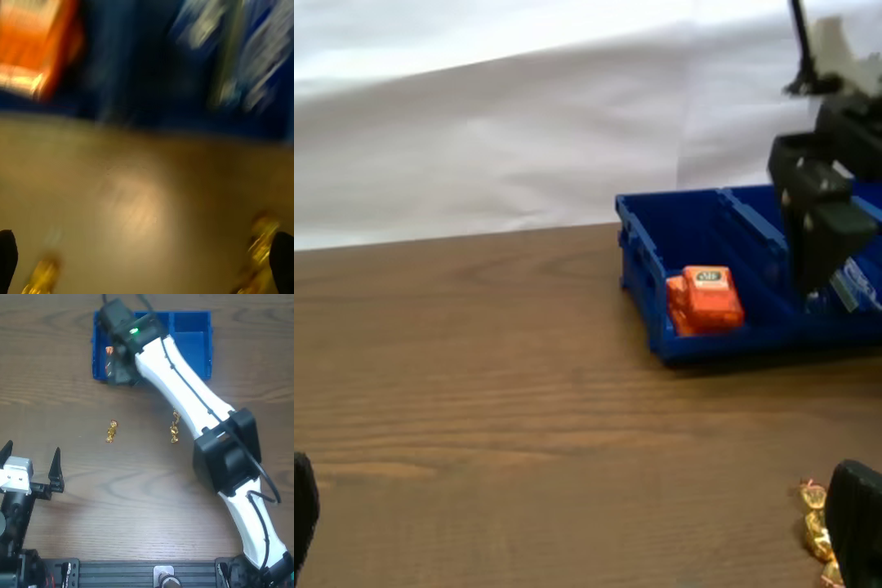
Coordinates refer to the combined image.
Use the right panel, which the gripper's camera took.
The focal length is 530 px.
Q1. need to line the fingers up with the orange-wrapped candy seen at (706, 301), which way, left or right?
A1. right

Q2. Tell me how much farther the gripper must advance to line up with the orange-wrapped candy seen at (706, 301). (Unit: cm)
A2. 28.0

